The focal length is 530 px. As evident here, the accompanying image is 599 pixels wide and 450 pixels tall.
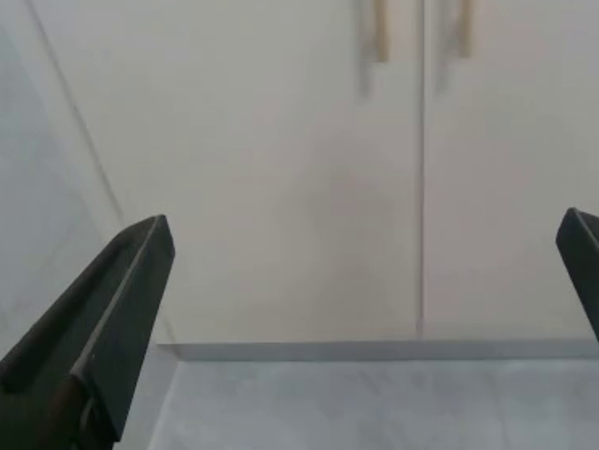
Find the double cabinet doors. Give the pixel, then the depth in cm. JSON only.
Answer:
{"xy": [419, 119], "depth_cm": 59.4}

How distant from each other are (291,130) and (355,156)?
0.08 metres

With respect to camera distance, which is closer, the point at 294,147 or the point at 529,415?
the point at 294,147

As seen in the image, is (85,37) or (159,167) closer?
(85,37)

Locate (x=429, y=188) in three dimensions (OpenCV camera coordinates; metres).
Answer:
(0.165, -0.045, 0.645)

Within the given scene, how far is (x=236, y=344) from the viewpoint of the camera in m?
0.93

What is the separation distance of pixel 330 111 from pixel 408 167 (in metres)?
0.12

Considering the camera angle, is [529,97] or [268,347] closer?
[529,97]

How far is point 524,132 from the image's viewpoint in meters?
0.59

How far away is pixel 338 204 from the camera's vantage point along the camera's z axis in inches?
26.54

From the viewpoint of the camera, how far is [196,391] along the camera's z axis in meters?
0.91

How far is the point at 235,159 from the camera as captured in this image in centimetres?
65.2

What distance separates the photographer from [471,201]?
64.8 centimetres

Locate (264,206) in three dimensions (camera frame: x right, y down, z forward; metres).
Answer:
(-0.045, -0.023, 0.686)

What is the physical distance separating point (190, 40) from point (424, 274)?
42.7 centimetres

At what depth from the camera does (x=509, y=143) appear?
0.60 m

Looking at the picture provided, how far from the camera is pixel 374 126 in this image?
23.78 inches

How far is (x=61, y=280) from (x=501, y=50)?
0.58 m
